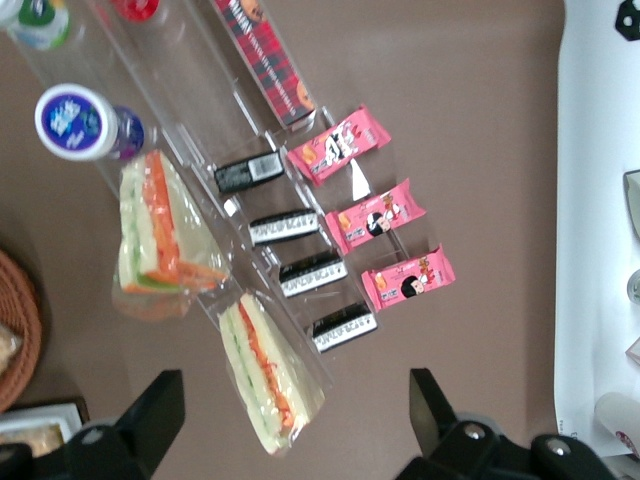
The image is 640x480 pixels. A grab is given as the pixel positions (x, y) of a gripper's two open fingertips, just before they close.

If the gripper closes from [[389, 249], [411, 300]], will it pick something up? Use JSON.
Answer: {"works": true}

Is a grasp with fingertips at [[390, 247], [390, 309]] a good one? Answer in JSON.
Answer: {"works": true}

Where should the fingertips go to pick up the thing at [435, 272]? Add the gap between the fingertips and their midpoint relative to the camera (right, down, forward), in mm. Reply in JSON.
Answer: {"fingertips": [[396, 243], [412, 302]], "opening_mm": 88, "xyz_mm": [112, 46, 538]}

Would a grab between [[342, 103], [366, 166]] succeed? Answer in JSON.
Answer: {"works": true}

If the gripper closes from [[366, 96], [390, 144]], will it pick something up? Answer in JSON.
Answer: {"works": false, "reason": "slips"}

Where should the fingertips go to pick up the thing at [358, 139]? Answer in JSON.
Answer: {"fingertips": [[324, 123], [351, 168]]}

